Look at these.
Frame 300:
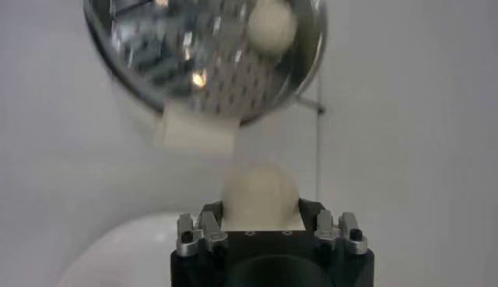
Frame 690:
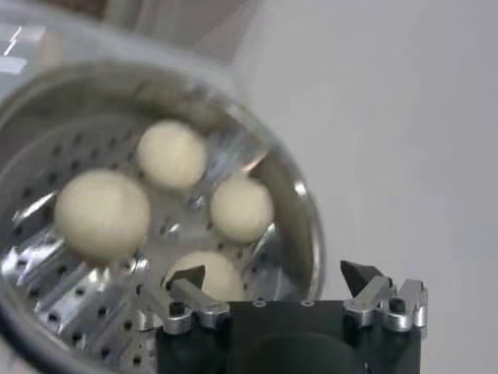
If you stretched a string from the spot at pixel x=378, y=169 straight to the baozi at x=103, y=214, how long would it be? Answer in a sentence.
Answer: Going straight from the spot at pixel x=378, y=169 to the baozi at x=103, y=214 covers 0.406 m.
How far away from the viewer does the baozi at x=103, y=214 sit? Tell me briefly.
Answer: The baozi at x=103, y=214 is at a depth of 0.269 m.
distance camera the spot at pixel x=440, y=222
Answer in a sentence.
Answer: Measured from the camera, the spot at pixel x=440, y=222 is 0.433 m away.
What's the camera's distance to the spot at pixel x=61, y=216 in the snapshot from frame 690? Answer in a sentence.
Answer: Looking through the camera, the spot at pixel x=61, y=216 in the snapshot from frame 690 is about 0.275 m away.
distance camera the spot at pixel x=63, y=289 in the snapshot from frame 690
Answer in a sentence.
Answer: Measured from the camera, the spot at pixel x=63, y=289 in the snapshot from frame 690 is 0.266 m away.
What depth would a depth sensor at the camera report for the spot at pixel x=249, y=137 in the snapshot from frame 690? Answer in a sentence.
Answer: The picture puts the spot at pixel x=249, y=137 in the snapshot from frame 690 at a depth of 0.405 m.
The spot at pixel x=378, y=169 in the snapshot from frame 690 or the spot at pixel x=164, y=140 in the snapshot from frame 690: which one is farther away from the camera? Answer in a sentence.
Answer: Of the two, the spot at pixel x=378, y=169 in the snapshot from frame 690 and the spot at pixel x=164, y=140 in the snapshot from frame 690, the farther is the spot at pixel x=378, y=169 in the snapshot from frame 690.
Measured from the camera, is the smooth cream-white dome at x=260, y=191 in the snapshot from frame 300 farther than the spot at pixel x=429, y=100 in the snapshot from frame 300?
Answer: No
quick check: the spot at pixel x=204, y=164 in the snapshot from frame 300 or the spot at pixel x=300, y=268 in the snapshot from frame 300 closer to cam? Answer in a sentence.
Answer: Looking at the spot at pixel x=204, y=164 in the snapshot from frame 300 and the spot at pixel x=300, y=268 in the snapshot from frame 300, what sits nearer the lens is the spot at pixel x=300, y=268 in the snapshot from frame 300.
